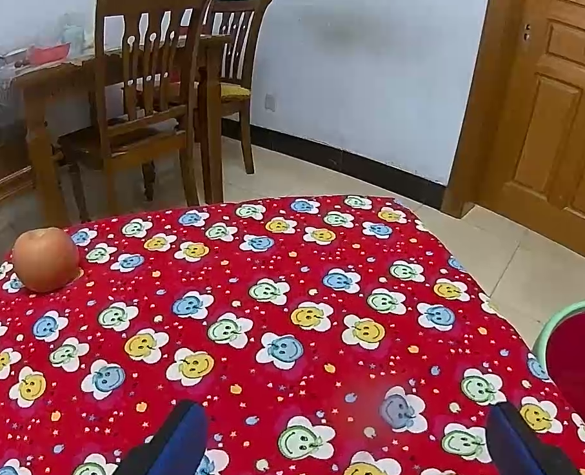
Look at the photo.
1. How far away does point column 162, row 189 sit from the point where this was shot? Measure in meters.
I'd estimate 1.890 m.
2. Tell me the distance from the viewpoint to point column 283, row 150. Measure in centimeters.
The depth is 230.2 cm.
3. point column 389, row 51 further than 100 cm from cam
Yes
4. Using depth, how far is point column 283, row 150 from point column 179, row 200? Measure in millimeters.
roughly 766 mm
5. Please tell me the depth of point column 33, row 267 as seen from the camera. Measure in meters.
Estimated at 0.345 m.
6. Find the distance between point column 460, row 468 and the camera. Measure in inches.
Somewhere near 8.3 in.
